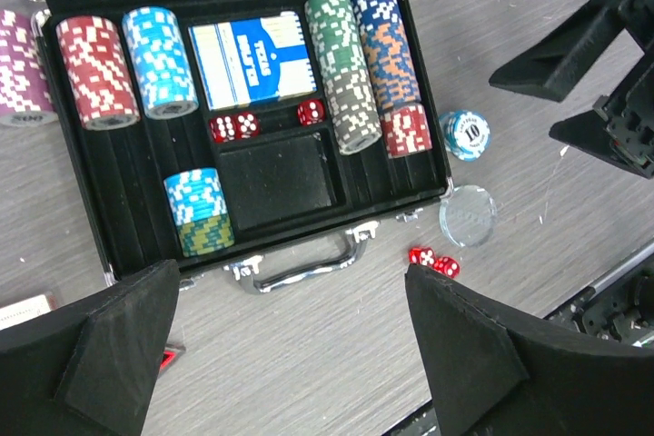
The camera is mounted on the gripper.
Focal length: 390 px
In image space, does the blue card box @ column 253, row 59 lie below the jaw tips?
No.
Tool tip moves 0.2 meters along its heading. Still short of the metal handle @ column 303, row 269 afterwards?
No.
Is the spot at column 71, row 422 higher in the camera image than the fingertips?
No.
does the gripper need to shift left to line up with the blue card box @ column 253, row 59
Yes.
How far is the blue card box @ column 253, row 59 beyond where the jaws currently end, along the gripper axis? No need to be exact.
22 centimeters.
